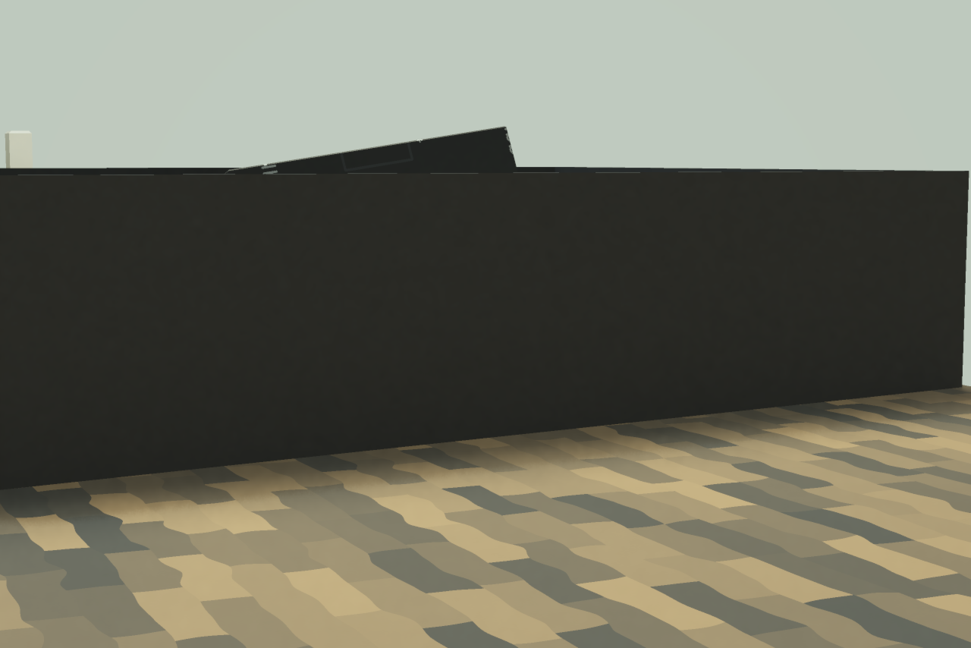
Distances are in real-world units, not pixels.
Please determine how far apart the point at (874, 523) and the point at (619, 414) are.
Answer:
0.222 m
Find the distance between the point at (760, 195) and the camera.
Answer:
0.801 m
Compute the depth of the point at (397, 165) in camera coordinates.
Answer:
0.974 m
